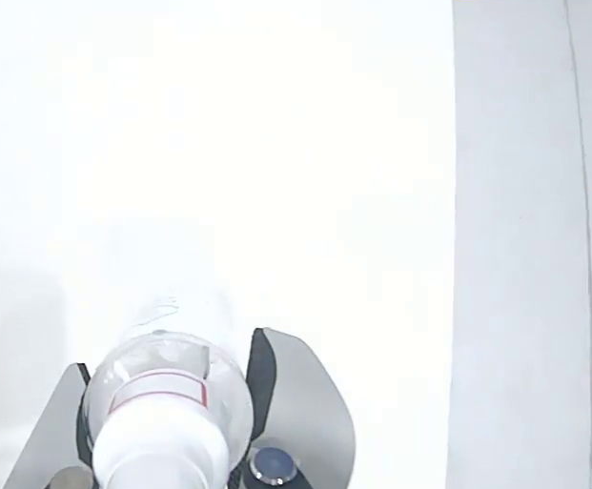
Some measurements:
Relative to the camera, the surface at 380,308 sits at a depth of 288 mm.
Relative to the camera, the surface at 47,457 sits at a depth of 81 mm.
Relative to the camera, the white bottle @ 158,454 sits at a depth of 71 mm.
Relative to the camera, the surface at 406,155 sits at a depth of 302 mm.
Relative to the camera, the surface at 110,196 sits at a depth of 276 mm.
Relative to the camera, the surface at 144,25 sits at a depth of 293 mm.
